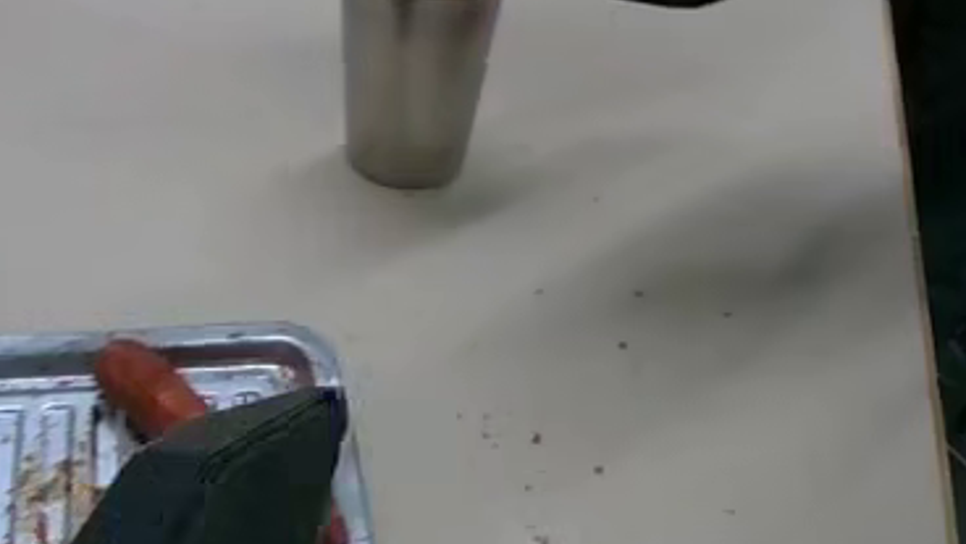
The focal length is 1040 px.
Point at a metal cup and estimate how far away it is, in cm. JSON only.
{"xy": [418, 43], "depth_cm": 36.3}
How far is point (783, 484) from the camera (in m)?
0.336
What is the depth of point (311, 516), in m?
0.092
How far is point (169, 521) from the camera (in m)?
0.069
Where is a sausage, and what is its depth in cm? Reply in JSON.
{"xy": [137, 377], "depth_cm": 28.4}
